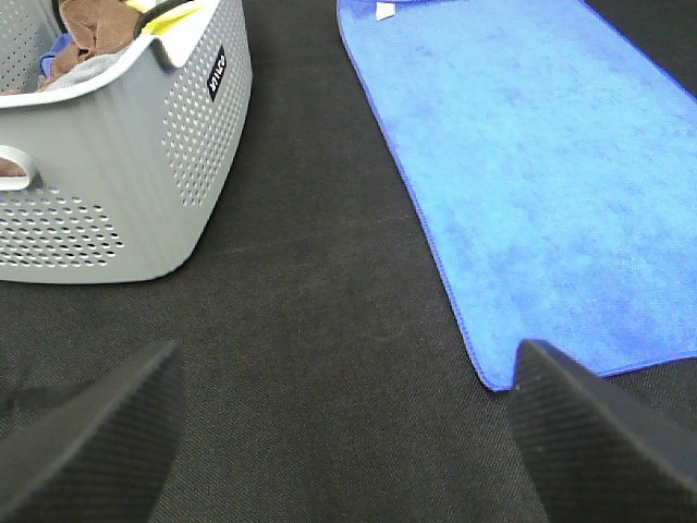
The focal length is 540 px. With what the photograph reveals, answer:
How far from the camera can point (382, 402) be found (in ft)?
1.219

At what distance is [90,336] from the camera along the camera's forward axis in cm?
41.2

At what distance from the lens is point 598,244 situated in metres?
0.460

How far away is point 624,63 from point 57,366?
2.154ft

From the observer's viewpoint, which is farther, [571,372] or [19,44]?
[19,44]

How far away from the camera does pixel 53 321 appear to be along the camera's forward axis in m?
0.421

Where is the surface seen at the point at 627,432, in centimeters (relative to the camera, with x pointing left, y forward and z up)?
(-4.2, 8.1, -2.9)

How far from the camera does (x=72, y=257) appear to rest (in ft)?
1.295

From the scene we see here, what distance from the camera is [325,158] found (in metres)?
0.540

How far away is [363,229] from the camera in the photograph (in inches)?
18.76

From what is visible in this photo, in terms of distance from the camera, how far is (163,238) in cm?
40.2

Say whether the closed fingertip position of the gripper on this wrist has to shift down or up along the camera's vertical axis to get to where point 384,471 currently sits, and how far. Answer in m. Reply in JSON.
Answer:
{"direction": "down", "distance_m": 0.116}

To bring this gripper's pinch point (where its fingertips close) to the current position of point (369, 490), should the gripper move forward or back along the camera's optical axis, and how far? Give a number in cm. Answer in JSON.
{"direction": "forward", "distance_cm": 21.4}

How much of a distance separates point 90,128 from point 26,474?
269 millimetres

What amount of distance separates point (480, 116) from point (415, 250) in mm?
202

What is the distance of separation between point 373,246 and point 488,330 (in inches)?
4.68

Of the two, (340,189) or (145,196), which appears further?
(340,189)

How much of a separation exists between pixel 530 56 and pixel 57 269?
55.5 centimetres

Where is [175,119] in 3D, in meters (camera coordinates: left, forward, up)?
(0.117, 0.369, 0.081)

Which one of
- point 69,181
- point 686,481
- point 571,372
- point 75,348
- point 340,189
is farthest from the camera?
point 340,189

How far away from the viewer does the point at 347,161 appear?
0.536m

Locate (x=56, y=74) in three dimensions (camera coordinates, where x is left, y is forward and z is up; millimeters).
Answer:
(258, 483, 145)

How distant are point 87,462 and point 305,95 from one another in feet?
1.854

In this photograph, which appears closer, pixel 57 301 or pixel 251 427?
pixel 251 427

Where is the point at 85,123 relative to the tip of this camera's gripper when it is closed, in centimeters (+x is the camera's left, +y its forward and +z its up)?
(14.3, 17.6, 9.4)

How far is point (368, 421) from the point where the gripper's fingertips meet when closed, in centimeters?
26.0

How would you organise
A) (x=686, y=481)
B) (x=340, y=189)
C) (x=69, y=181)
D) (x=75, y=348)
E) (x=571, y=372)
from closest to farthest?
(x=686, y=481)
(x=571, y=372)
(x=69, y=181)
(x=75, y=348)
(x=340, y=189)
